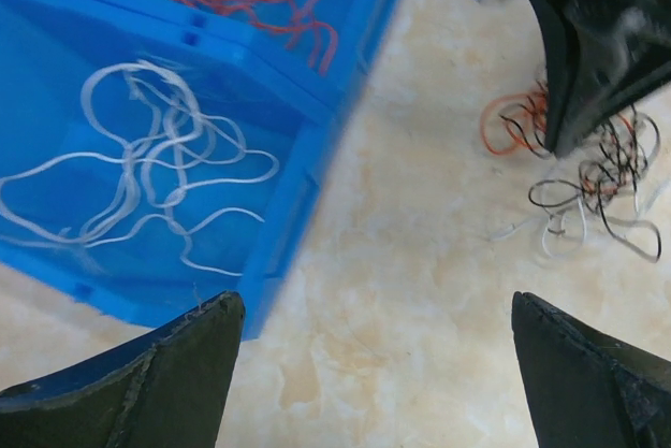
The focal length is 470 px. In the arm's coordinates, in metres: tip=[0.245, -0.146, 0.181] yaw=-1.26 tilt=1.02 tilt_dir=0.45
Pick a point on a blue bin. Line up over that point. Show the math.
Blue bin: pixel (12, 44)
Spot straight below the gripper: (433, 307)
Error right in the image ≈ -0.266 m
Error up in the image ≈ 0.173 m
Image right, in the arm's axes = (cos(yaw), sin(yaw)) = (cos(-1.26), sin(-1.26)) = (0.306, -0.952)
Image up, in the arm's axes = (-sin(yaw), cos(yaw)) = (0.952, 0.306)
Move = error right · image right + error up · image up = -0.266 · (0.306, -0.952) + 0.173 · (0.952, 0.306) = (0.083, 0.306) m
New position = tip + move = (0.245, -0.146) + (0.083, 0.306) = (0.328, 0.160) m
Length of the move = √(0.083² + 0.306²) = 0.317 m
Lined up to begin with (within 0.02 m)? 0.317 ≥ 0.02, so no
